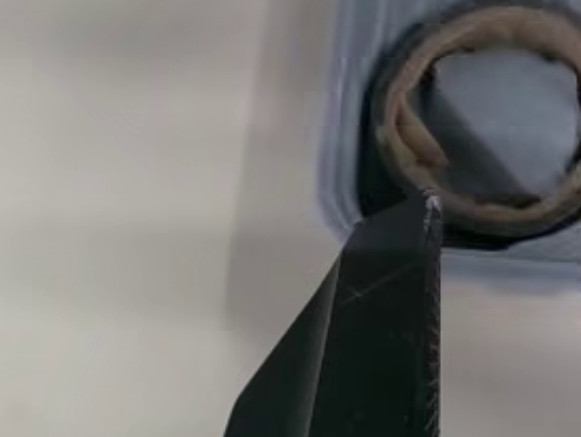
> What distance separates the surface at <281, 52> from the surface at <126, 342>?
58 millimetres
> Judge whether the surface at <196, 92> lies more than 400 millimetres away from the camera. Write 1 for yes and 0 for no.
0
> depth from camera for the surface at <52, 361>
152 millimetres
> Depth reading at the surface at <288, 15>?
159 millimetres
